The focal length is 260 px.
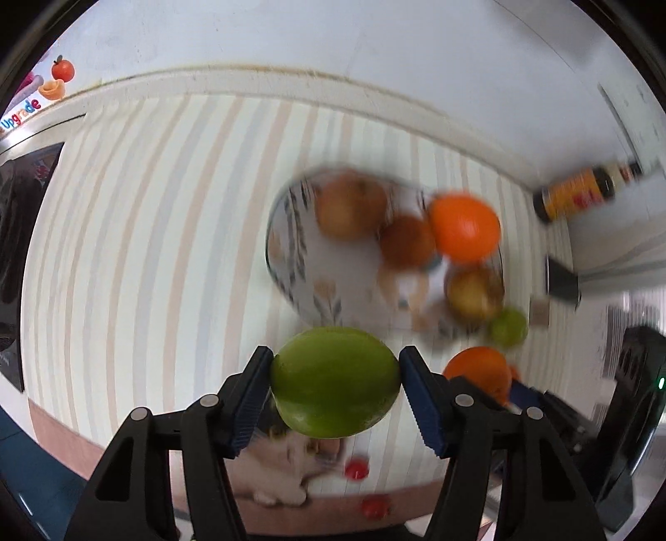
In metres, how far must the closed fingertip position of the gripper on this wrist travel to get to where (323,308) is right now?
0.099

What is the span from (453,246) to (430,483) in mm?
310

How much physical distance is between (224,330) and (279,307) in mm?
59

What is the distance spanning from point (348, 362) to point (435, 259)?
0.721 ft

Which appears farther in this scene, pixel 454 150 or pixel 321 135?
pixel 454 150

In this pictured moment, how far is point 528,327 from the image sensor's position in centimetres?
31.6

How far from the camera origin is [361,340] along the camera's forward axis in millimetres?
101

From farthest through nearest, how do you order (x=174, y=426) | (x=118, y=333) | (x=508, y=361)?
(x=508, y=361), (x=118, y=333), (x=174, y=426)

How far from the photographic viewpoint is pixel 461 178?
12.36 inches

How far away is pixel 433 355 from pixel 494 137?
0.328m

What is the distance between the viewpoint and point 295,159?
0.851 feet

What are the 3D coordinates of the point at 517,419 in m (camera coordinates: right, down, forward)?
(0.061, 0.046, 0.060)

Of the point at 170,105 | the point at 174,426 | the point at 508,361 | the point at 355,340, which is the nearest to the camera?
the point at 174,426

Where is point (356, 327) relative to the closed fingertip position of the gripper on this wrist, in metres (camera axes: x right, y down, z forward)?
(0.022, 0.009, 0.120)

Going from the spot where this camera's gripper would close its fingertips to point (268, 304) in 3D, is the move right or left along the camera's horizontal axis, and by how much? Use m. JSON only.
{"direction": "left", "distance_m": 0.062}

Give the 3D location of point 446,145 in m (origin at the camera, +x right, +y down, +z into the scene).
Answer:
(0.167, -0.207, 0.316)

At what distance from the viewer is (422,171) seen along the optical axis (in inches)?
11.71

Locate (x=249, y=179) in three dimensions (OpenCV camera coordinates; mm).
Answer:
(-90, -110, 245)

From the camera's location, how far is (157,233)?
215 mm

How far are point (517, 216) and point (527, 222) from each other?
0.031m

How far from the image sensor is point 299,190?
231mm

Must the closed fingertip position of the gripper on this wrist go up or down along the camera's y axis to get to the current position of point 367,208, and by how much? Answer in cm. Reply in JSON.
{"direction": "up", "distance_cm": 9.5}

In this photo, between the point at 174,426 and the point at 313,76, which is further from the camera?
the point at 313,76

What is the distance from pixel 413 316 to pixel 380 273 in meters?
0.057

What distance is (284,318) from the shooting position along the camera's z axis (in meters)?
0.238

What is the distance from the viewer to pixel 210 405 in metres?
0.067

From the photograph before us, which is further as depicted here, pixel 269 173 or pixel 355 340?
pixel 269 173
